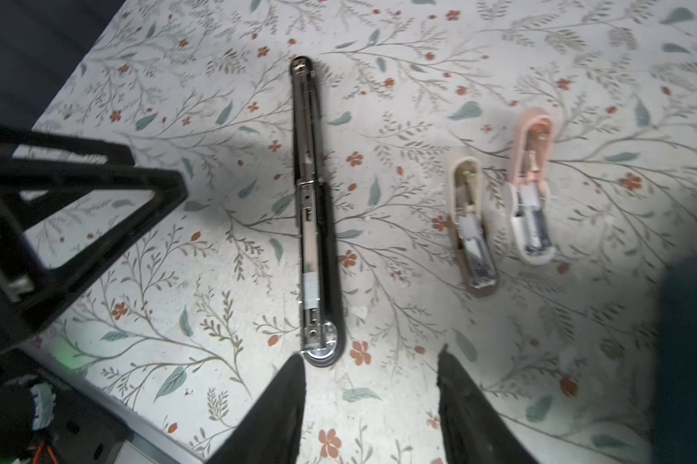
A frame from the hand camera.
**Question:** Should the gripper head left in the camera's view if it wants to get sideways closer to the beige stapler near column 470, row 225?
**Answer:** No

**Question:** Pushed sideways the short way to the frame's border, which border does the pink stapler near column 531, row 187 hit, right or left?
**Answer:** Right

